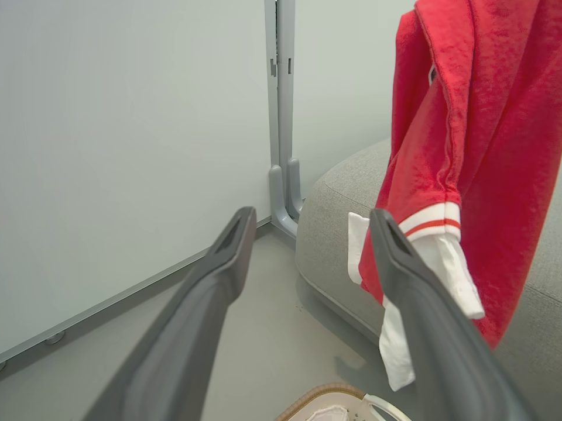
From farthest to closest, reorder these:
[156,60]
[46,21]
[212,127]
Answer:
[212,127] → [156,60] → [46,21]

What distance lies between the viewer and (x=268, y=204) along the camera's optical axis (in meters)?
0.779

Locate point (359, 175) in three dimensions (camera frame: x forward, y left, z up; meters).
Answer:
(0.497, -0.137, 0.061)

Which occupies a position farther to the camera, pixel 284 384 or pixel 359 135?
pixel 359 135

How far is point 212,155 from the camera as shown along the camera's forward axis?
0.616 metres

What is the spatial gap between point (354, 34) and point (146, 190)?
2.011 ft

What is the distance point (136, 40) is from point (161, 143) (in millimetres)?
162

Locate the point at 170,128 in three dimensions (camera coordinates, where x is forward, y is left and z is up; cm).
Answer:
(53.8, 19.7, 14.6)

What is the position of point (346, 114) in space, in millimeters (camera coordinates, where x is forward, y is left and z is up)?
(826, -187, 273)

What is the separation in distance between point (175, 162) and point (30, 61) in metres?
0.246

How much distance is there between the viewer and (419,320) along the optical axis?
2.75 inches

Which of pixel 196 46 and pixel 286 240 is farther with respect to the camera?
pixel 286 240

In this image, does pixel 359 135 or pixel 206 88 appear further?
pixel 359 135

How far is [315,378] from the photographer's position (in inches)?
19.95

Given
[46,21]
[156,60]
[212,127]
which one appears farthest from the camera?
[212,127]

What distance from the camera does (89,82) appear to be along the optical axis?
433 millimetres

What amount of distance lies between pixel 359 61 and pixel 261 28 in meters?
0.320

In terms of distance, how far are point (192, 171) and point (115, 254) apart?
0.219 meters

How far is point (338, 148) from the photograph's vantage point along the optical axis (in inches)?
34.27

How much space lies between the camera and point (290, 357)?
0.545m

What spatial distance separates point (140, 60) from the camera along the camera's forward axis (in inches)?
18.19

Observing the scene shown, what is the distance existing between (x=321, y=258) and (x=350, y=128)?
1.666 ft

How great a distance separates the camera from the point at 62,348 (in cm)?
54.8
